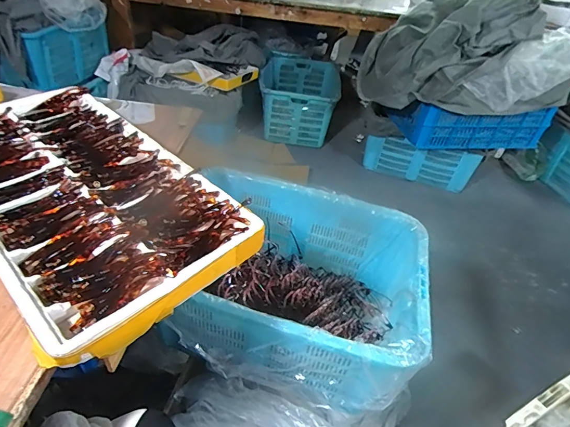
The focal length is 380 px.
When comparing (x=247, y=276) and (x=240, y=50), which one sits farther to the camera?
(x=240, y=50)

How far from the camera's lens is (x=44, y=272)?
53.5 cm

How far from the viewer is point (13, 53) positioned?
1.594 metres

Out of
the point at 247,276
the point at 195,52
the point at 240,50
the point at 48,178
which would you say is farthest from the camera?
the point at 240,50

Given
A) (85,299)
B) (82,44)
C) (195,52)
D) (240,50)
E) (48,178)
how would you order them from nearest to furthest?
1. (85,299)
2. (48,178)
3. (82,44)
4. (195,52)
5. (240,50)

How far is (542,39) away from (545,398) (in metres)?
1.389

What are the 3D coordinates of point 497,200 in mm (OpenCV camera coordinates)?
(1241, -77, 2327)

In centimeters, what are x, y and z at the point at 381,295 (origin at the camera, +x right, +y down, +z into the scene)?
(28.0, 24.0, 113.6)

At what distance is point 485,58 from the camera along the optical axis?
1622 mm

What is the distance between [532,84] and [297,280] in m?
1.434

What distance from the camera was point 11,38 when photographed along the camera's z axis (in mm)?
1575

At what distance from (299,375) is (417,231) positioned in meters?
0.483

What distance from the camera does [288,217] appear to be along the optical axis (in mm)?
1175

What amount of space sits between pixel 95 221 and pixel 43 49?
159.3 cm

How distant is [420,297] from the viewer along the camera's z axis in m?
0.858

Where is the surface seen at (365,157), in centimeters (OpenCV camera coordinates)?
(48.0, -33.5, 232.3)

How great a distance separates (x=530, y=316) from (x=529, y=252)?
55.5 cm

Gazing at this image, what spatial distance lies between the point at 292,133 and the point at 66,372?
1812 mm

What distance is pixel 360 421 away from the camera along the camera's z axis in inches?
45.48

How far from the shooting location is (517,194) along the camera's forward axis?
242.1 centimetres

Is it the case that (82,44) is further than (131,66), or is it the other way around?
(131,66)

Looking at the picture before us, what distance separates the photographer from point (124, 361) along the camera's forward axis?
1.193m

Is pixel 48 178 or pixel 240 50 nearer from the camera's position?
pixel 48 178
